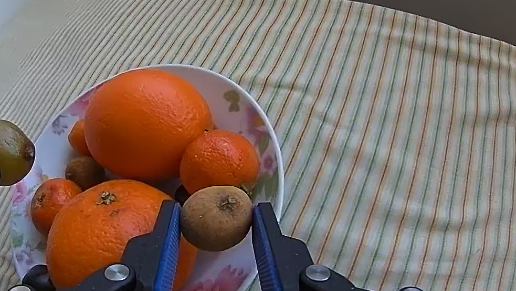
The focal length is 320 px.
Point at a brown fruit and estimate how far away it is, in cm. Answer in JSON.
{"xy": [217, 218], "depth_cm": 11.0}
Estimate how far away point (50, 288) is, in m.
0.14
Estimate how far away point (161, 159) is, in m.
0.16
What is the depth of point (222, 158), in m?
0.14
